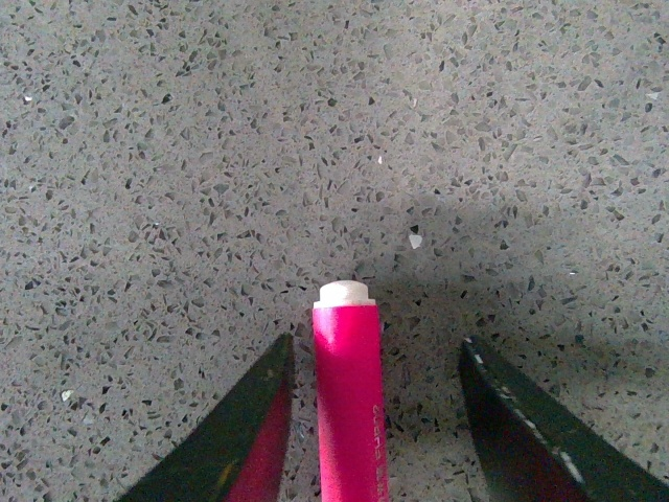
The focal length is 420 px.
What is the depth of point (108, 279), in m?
0.114
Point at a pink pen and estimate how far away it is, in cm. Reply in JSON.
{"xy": [347, 328], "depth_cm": 9.3}
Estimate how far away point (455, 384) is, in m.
0.101
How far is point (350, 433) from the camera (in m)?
0.089
